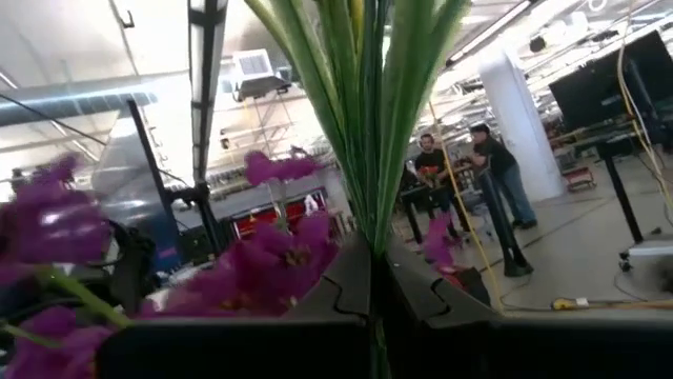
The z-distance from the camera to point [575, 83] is 102.8 inches.
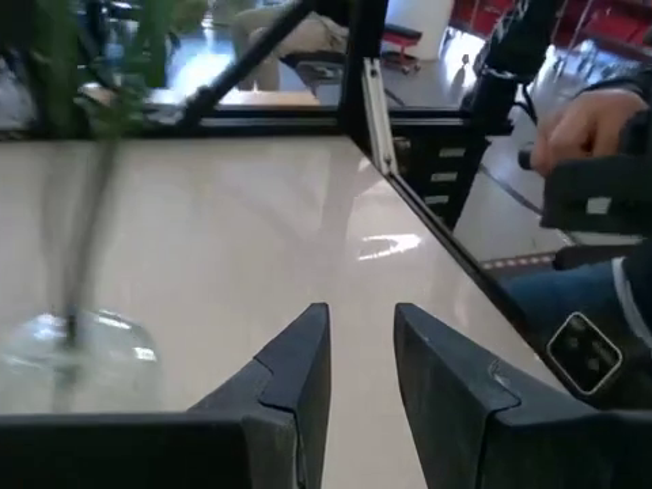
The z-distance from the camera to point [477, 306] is 14.6 inches.
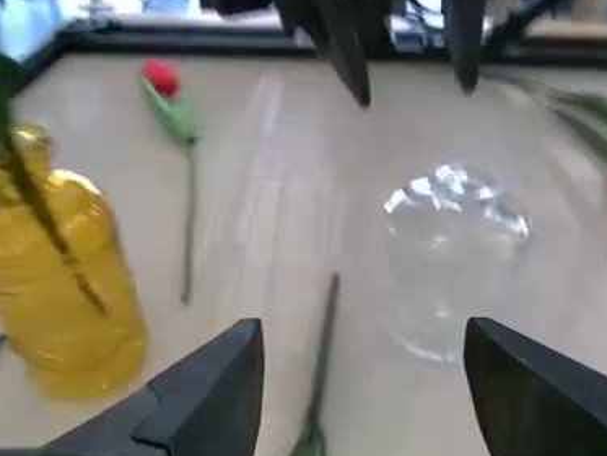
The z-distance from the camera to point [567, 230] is 14.9 inches.
